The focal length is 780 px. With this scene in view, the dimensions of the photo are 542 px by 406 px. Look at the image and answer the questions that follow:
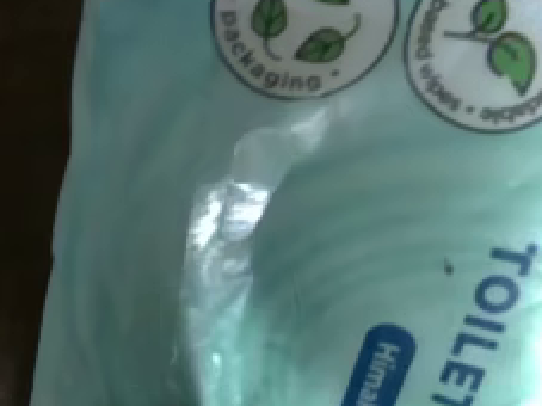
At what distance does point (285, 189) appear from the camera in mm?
77

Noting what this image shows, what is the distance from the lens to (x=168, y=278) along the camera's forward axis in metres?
0.08

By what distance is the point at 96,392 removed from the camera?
87 mm

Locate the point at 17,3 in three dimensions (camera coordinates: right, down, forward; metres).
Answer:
(-0.027, -0.021, 0.079)

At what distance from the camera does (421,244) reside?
77 millimetres

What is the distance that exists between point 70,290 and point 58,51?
2.7 cm

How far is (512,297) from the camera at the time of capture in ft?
0.25

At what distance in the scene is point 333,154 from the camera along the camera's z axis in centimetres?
7.6

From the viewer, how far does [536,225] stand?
0.08 metres

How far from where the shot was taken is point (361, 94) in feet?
0.25

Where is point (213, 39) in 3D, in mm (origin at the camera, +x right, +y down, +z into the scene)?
(-6, -16, 75)

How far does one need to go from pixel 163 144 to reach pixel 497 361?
0.126 ft

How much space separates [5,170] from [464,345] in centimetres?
5.1

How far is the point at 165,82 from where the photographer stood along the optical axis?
7.6cm

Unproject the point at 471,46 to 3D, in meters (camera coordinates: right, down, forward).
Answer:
(0.018, -0.014, 0.075)

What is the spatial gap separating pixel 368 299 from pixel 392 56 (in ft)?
0.08
